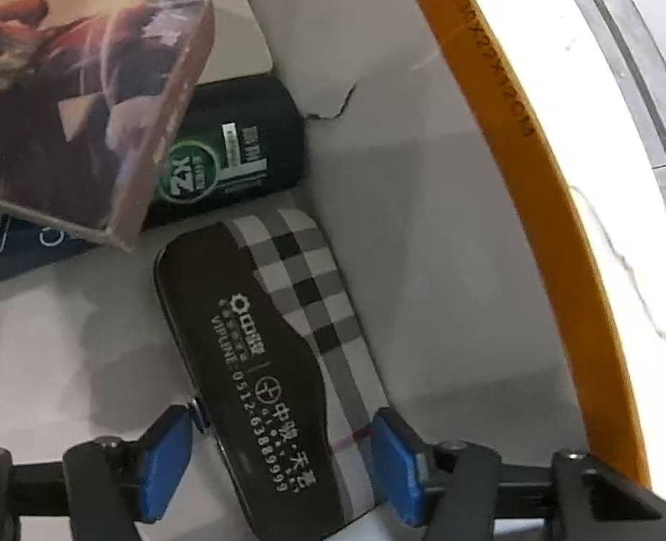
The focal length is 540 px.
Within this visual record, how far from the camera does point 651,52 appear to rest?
1.189 meters

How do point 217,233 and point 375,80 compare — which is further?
point 217,233

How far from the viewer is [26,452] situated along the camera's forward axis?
154mm

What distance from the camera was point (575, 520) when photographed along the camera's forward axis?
6.6 centimetres

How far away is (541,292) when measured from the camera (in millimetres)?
119

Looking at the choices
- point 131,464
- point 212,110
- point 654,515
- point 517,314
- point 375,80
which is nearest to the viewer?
point 654,515

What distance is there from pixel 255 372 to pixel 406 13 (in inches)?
4.48

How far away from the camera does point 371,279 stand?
175 millimetres

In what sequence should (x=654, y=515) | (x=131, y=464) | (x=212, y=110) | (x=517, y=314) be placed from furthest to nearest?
(x=212, y=110) > (x=517, y=314) > (x=131, y=464) > (x=654, y=515)

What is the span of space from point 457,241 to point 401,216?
2.2 cm

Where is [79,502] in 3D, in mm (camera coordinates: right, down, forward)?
(-37, 34, 69)

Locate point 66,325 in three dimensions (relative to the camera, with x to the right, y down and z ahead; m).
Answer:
(-0.091, 0.018, 0.168)

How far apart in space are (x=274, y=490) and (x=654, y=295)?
28.5 centimetres

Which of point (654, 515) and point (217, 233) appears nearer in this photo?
point (654, 515)

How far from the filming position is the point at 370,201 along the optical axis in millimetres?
165

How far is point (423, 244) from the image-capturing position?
5.88 inches

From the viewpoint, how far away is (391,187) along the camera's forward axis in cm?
15.4

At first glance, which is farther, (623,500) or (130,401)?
(130,401)

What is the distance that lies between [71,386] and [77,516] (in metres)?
0.114

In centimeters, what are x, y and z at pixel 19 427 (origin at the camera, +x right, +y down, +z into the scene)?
(-10.6, 5.3, 15.6)

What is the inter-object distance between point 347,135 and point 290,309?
5.9 centimetres

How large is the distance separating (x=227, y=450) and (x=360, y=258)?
0.075m

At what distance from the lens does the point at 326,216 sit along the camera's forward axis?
0.617 ft
